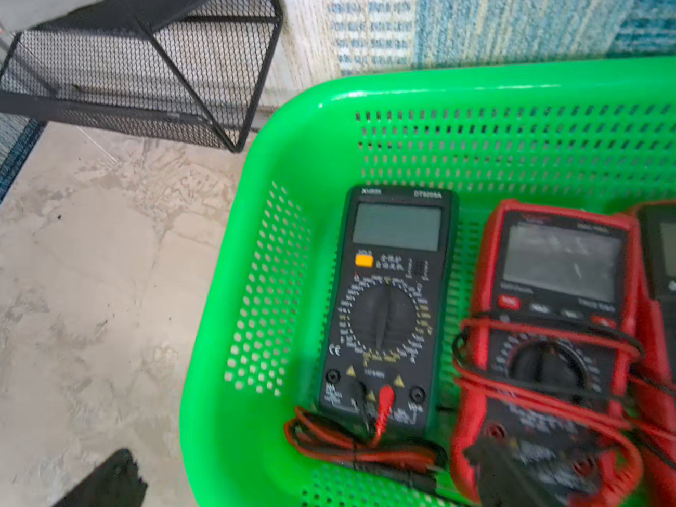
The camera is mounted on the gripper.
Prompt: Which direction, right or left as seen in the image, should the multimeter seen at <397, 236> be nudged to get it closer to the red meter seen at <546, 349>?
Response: right

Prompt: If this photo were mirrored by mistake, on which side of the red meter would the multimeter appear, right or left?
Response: right

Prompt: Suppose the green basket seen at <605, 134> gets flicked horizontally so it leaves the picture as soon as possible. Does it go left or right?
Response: right

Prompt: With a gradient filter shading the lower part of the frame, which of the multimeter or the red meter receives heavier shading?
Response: the red meter

